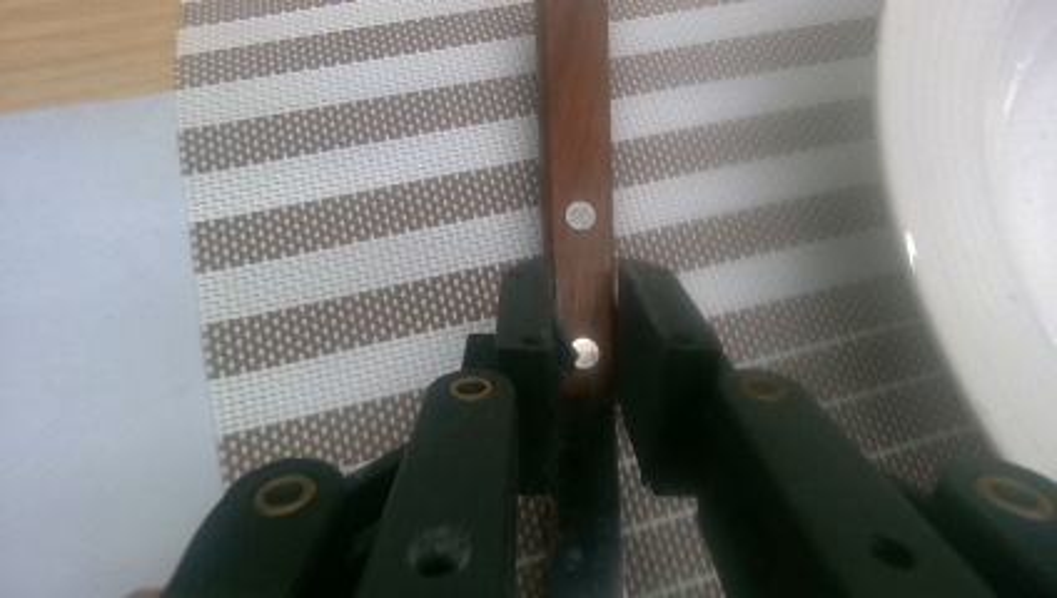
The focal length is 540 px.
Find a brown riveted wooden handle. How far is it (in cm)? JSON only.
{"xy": [582, 275], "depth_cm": 10.0}
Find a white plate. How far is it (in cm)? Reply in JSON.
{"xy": [966, 93], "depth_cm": 10.7}
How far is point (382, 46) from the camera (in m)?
0.131
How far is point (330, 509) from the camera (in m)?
0.056
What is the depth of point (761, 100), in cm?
13.5
